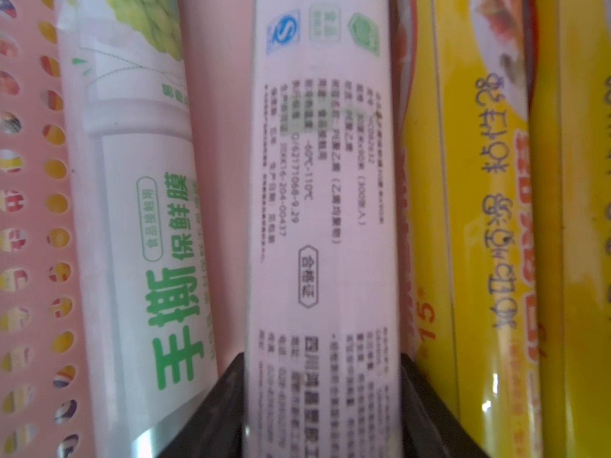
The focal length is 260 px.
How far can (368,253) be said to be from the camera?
7.9 cm

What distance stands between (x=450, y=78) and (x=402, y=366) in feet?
0.288

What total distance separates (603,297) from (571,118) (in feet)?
0.163

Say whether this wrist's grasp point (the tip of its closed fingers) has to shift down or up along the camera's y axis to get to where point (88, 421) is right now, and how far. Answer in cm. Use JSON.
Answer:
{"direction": "down", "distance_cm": 3.8}

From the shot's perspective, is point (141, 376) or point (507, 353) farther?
point (141, 376)

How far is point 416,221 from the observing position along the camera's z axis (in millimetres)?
87

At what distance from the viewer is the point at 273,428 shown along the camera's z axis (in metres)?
0.074

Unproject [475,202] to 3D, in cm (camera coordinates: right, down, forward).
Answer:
(5.2, -0.7, 7.5)

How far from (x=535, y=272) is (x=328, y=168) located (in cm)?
7.6

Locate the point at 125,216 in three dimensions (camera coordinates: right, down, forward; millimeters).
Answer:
(-73, -5, 109)

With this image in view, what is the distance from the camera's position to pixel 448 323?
0.265ft

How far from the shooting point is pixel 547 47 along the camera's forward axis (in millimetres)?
76

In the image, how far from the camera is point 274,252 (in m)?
0.080

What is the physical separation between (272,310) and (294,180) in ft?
0.122

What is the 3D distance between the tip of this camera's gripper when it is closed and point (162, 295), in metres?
0.071

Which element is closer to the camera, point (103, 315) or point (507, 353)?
point (507, 353)

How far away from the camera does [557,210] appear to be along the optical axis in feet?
0.251

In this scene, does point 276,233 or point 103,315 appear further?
point 103,315

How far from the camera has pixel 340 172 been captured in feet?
0.258

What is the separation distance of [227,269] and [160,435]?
69 mm

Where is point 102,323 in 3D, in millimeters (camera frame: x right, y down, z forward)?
(-83, 36, 110)

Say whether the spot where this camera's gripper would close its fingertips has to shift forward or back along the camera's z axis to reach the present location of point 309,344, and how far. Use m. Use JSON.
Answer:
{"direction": "back", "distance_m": 0.022}

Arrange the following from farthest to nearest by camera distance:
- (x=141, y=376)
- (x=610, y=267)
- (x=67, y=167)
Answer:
(x=67, y=167) > (x=141, y=376) > (x=610, y=267)

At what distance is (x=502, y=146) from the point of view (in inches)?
2.87

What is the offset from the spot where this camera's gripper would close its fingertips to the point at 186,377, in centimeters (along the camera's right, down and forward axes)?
(-5.6, 1.0, 1.7)

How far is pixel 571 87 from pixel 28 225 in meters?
0.206

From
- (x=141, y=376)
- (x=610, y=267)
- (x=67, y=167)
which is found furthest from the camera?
(x=67, y=167)
